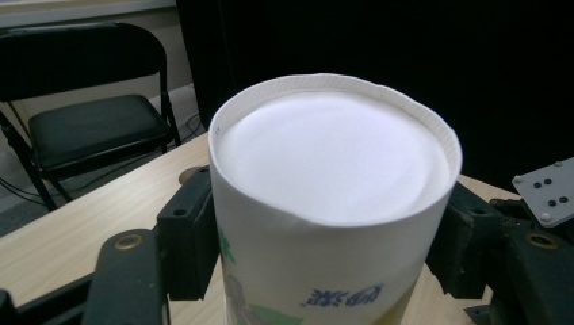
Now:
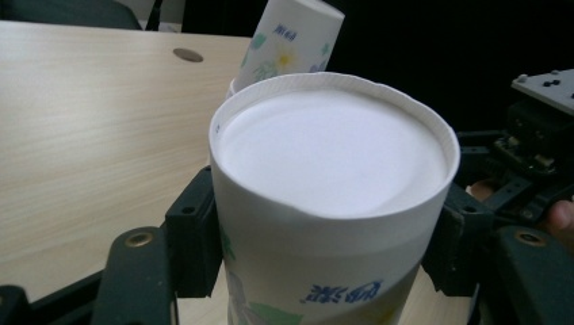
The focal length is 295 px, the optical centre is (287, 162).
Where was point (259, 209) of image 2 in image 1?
on the gripper
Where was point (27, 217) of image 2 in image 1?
out of view
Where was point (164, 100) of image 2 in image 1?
hidden
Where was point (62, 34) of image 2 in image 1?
[60, 223]
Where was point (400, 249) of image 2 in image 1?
on the gripper
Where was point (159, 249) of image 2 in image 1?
on the gripper
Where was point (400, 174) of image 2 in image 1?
moved
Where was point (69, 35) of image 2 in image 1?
[67, 221]
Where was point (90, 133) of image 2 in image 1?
out of view
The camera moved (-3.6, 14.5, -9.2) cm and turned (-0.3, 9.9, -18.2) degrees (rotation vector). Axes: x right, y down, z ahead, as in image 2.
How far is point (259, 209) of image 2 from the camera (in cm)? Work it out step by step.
Same point in image 1: it moves with the camera, so can't triangulate
Estimated depth ≈ 5.7 cm
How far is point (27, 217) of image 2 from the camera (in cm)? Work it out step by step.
Same point in image 1: out of view, so can't triangulate
Estimated depth ≈ 19.8 cm
